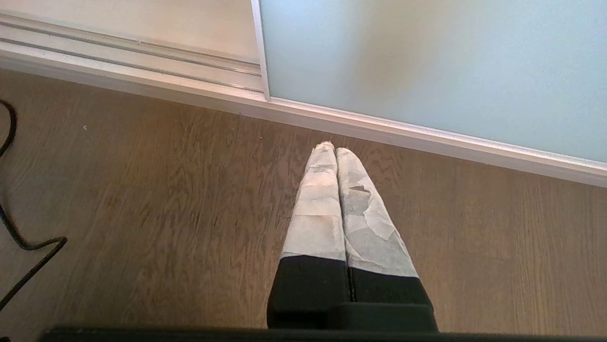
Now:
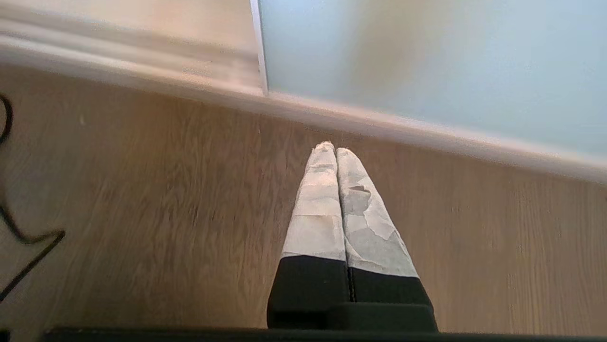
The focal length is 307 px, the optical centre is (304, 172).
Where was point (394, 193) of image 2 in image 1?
[396, 198]
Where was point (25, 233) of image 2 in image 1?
[27, 240]
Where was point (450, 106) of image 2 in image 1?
[453, 110]
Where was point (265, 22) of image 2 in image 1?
[267, 28]
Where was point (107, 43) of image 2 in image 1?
[110, 50]
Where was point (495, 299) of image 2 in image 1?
[500, 305]
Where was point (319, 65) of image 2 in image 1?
[321, 71]
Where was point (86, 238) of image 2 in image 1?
[88, 244]
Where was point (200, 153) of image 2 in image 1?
[202, 158]
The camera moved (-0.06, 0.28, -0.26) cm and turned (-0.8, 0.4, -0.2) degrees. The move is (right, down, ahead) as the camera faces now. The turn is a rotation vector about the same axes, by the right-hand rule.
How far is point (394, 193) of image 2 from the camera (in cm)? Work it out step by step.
Match in image 1: (396, 198)
Lens distortion: small
Corrected for the turn = (396, 198) rotated by (0.8, -0.4, 0.2) degrees = (393, 194)
Disparity in x = 393 - 394 = -1 px, too small to triangulate
Depth ≈ 72.8 cm
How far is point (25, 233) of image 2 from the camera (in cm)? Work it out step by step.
Match in image 1: (27, 240)
Lens distortion: small
Corrected for the turn = (27, 240) rotated by (0.8, -0.4, 0.2) degrees = (24, 235)
Disparity in y = 235 - 233 = 2 px, too small to triangulate
Depth ≈ 63.4 cm
